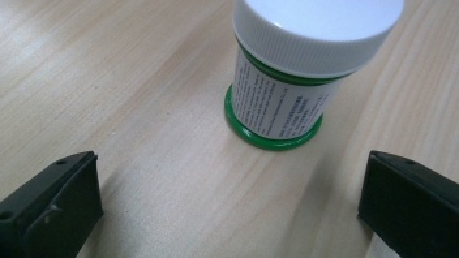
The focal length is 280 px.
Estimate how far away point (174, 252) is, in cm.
9.4
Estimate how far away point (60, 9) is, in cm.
14.6
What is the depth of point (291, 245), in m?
0.096
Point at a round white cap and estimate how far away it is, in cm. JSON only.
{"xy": [312, 30], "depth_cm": 6.2}
